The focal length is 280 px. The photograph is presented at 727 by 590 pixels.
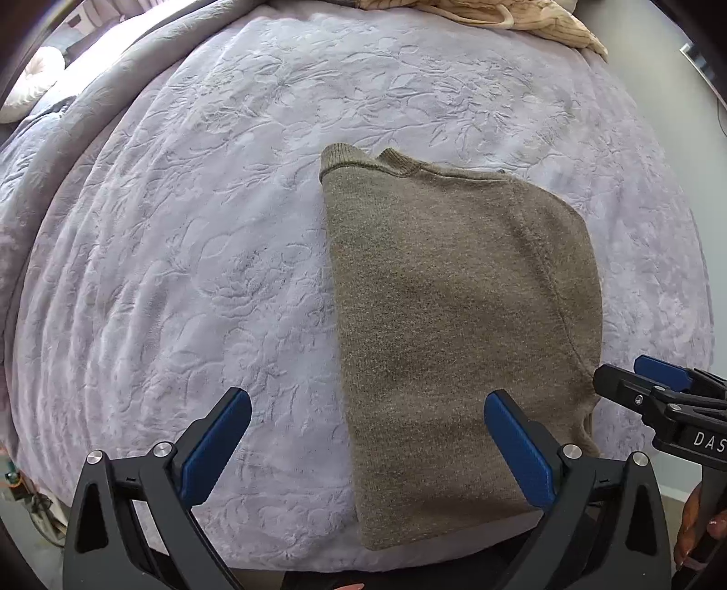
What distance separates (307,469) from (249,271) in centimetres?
16.3

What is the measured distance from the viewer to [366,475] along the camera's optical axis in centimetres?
16.3

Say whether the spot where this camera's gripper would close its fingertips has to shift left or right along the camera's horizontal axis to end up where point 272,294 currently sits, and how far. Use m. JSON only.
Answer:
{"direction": "left", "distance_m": 0.072}

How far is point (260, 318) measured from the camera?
0.209 meters

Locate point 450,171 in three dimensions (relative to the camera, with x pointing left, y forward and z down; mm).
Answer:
(-75, 214, -118)

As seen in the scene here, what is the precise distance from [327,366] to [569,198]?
31.9 cm

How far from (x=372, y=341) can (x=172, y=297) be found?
18.0cm

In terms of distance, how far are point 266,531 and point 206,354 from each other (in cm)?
16.0

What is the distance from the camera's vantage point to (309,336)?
0.206 metres

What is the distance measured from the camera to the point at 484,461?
16.5 centimetres

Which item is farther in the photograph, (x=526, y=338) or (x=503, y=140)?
(x=503, y=140)

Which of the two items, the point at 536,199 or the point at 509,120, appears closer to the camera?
the point at 536,199

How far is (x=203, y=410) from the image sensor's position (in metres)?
0.190

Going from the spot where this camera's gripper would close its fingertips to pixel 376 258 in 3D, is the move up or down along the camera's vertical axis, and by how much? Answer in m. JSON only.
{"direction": "up", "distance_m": 0.069}

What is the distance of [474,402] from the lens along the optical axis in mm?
178

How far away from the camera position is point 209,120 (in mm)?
235

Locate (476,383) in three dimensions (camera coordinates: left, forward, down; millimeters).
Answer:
(-80, 184, 54)

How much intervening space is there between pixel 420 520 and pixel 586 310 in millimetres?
224

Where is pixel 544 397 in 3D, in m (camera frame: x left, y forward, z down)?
(-0.142, 0.181, 0.071)

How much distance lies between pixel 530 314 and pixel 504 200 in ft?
0.330

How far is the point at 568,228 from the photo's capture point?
0.207 metres

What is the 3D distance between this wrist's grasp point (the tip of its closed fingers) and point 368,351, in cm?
5.2

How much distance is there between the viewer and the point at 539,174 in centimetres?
24.5

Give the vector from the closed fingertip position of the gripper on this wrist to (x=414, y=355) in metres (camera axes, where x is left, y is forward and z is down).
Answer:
(-0.034, 0.054, -0.003)
